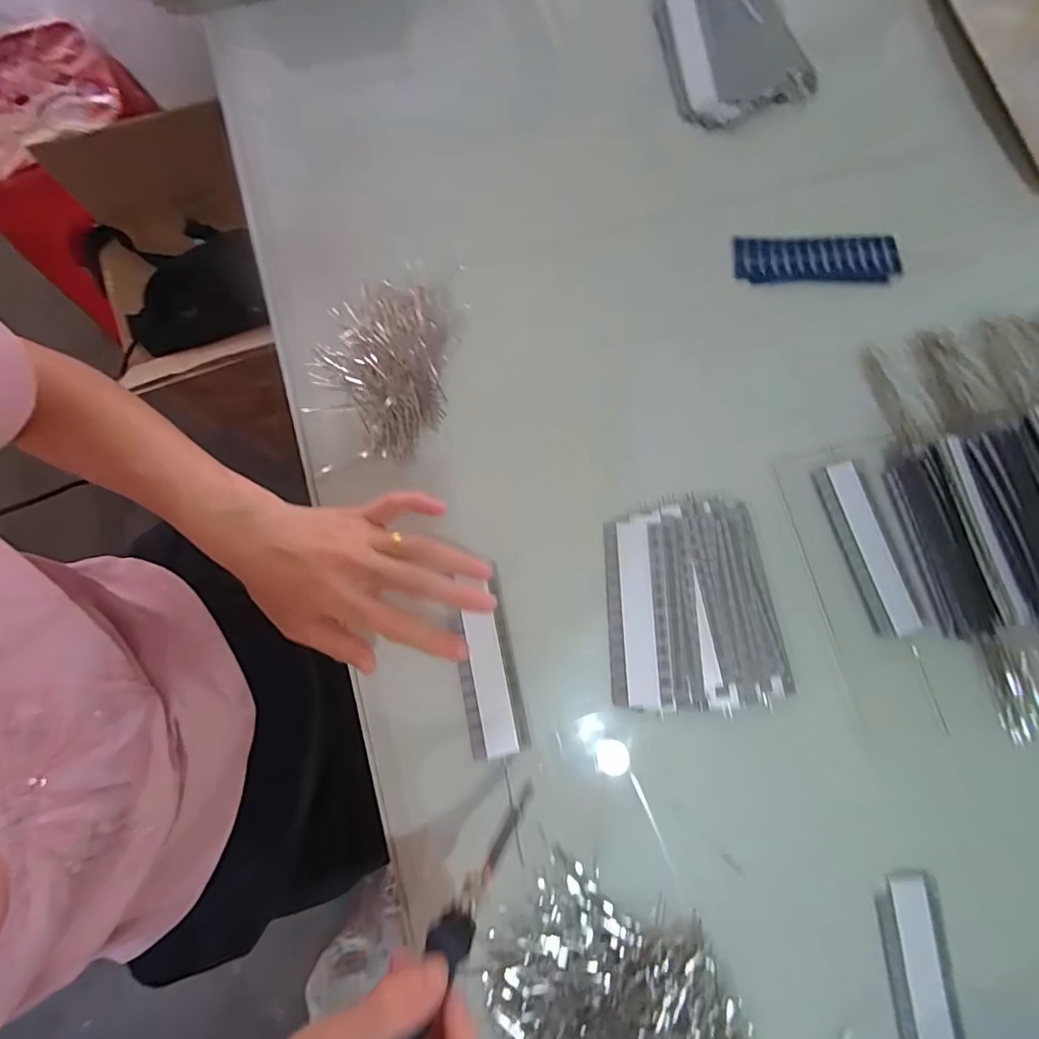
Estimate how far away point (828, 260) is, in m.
0.415
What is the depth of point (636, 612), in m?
0.346
